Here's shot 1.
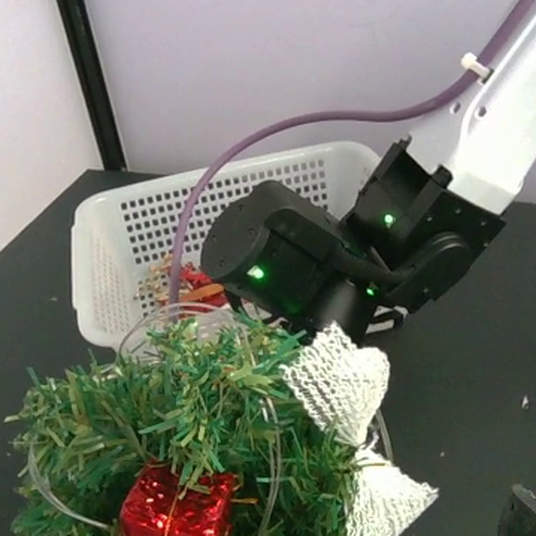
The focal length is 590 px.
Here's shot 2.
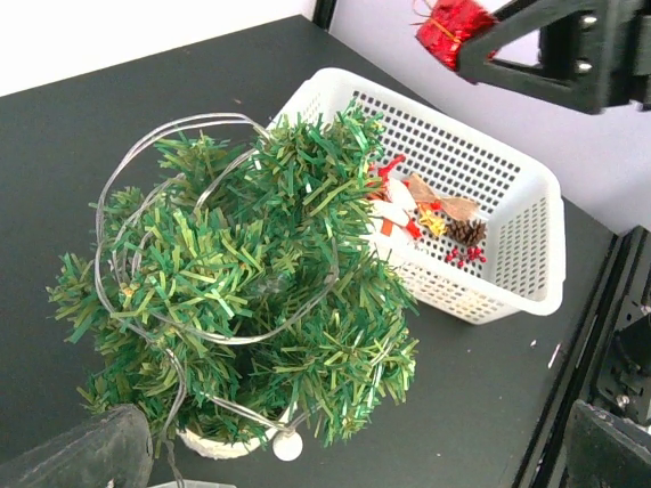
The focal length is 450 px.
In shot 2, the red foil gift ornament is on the right.
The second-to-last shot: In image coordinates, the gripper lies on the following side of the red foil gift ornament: right.
